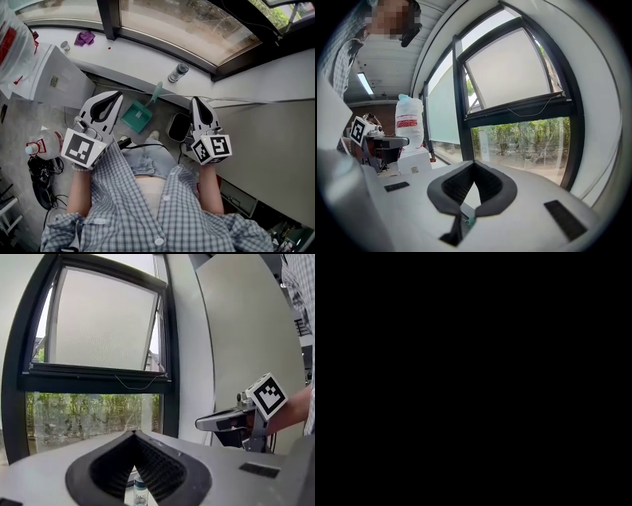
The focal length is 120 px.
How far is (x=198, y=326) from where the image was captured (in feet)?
2.329

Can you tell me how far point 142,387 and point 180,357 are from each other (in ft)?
1.126

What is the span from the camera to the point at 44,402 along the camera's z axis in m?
0.464

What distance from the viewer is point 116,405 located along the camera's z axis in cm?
73.6

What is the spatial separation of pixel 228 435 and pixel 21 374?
0.745 m

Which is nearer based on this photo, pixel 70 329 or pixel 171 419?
pixel 70 329

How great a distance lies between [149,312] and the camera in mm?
927

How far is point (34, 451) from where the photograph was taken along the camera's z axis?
0.387m

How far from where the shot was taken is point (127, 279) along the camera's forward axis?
0.725 metres

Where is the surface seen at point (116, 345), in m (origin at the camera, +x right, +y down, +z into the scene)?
(-0.284, -0.245, 0.782)

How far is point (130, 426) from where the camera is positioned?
81.0 cm

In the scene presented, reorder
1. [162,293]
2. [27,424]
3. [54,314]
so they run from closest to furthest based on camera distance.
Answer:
[27,424] → [54,314] → [162,293]

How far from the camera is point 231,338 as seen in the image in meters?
0.559

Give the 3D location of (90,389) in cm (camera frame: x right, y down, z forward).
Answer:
(-32.4, 4.8, 52.6)

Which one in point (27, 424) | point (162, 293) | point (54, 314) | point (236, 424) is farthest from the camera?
point (162, 293)

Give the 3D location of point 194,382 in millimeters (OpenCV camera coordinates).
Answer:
(224, 17, 742)

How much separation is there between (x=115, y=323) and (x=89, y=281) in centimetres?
37.8

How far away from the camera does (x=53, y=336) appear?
0.551 m

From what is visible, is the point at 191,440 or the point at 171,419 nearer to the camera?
the point at 191,440

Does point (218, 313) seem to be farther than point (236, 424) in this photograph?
Yes

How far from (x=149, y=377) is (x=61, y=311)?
0.710 m

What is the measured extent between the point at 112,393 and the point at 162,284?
0.950 meters

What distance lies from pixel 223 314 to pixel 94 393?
795mm
